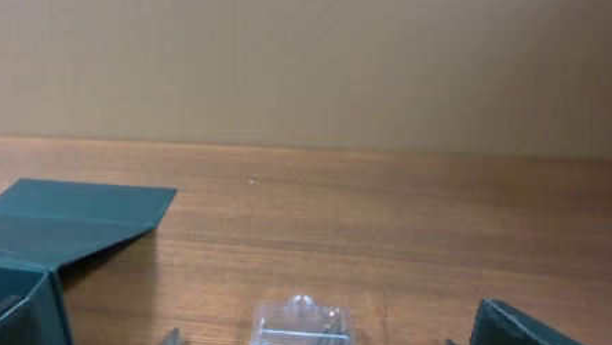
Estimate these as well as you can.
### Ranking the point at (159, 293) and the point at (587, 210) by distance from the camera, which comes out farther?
point at (587, 210)

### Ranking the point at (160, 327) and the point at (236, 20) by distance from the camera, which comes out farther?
point at (236, 20)

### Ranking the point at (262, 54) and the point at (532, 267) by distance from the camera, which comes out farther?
point at (262, 54)

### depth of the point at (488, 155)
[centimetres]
65.4

